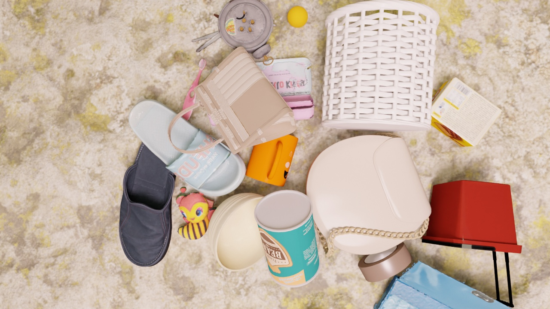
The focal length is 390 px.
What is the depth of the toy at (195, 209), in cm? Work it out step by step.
Edges: (185, 187), (185, 238)
Actual span across the view ≈ 10.1 cm
Span in the image = 238 - 187 = 51 px
Distance = focal length * actual span / span in the image = 390 * 10.1 / 51 = 77.2 cm
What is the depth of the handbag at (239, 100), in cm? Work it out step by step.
Edges: (174, 149), (268, 80)
Actual span across the view ≈ 20.0 cm
Span in the image = sqrt((268 - 174)^2 + (149 - 80)^2) = 117 px
Distance = focal length * actual span / span in the image = 390 * 20.0 / 117 = 66.7 cm
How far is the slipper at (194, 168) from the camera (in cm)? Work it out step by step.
Edges: (129, 113), (238, 185)
Actual span across the view ≈ 24.1 cm
Span in the image = sqrt((238 - 129)^2 + (185 - 113)^2) = 131 px
Distance = focal length * actual span / span in the image = 390 * 24.1 / 131 = 71.7 cm
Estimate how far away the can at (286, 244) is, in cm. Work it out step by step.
Edges: (277, 191), (302, 285)
Actual span across the view ≈ 17.4 cm
Span in the image = sqrt((302 - 277)^2 + (285 - 191)^2) = 97 px
Distance = focal length * actual span / span in the image = 390 * 17.4 / 97 = 70.0 cm
